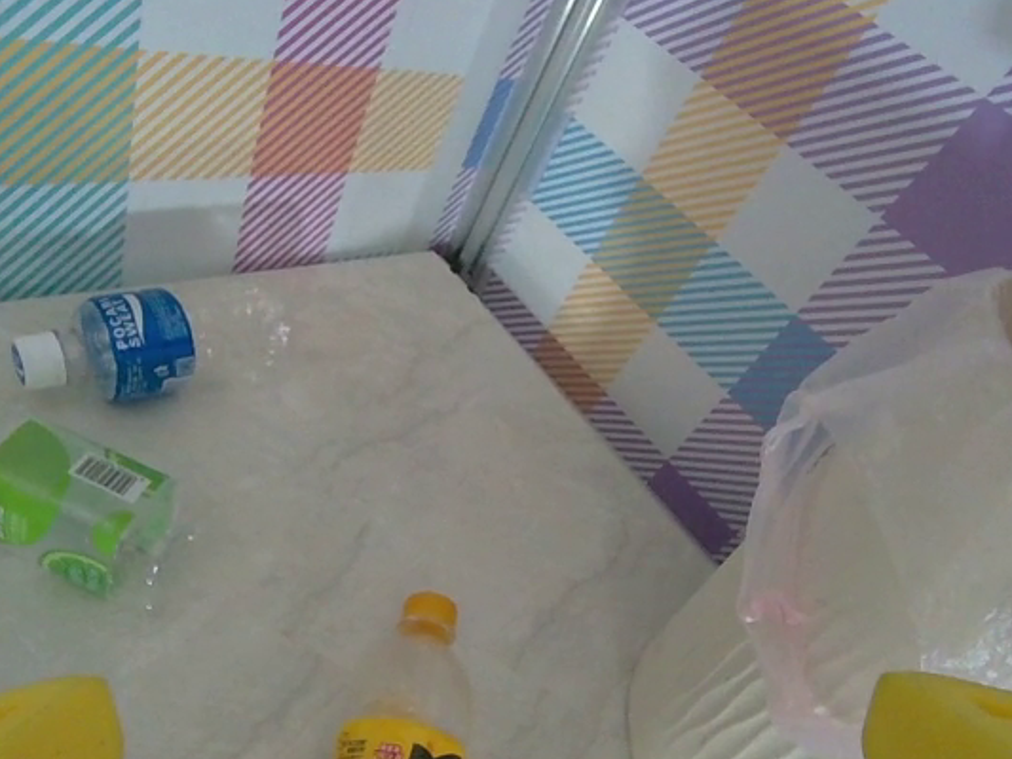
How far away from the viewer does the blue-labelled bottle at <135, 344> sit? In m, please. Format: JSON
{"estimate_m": 0.424}
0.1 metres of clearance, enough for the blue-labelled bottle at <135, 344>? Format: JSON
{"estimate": true}
